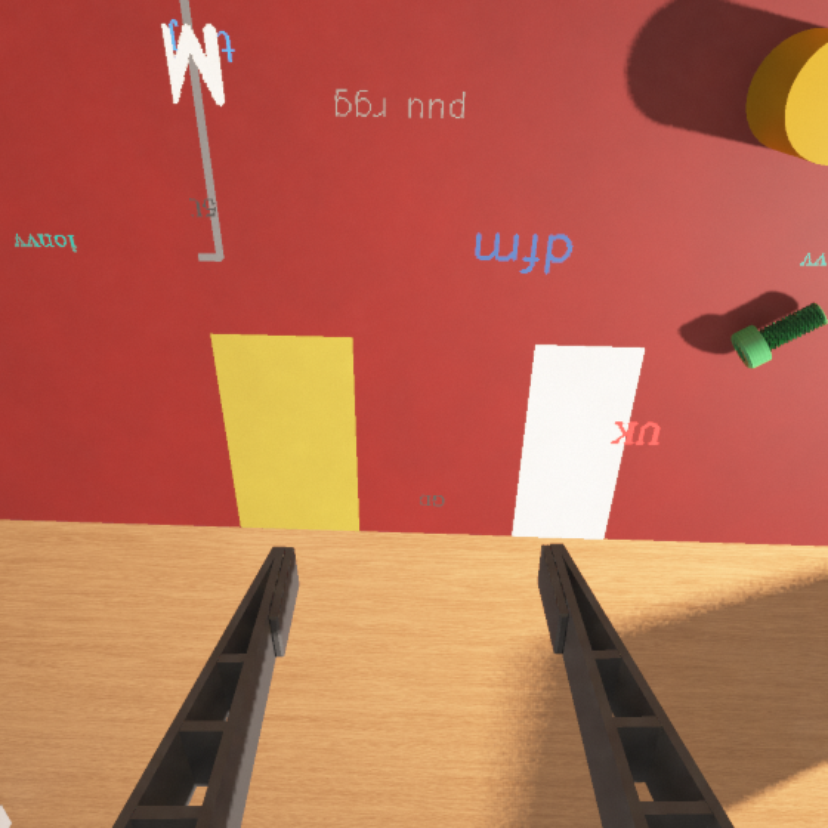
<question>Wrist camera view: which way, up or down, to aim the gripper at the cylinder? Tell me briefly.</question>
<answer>Direction: up.</answer>
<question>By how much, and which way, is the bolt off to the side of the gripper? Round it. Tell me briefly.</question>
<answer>14 cm right.</answer>
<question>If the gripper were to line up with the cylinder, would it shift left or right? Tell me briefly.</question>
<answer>Right!</answer>
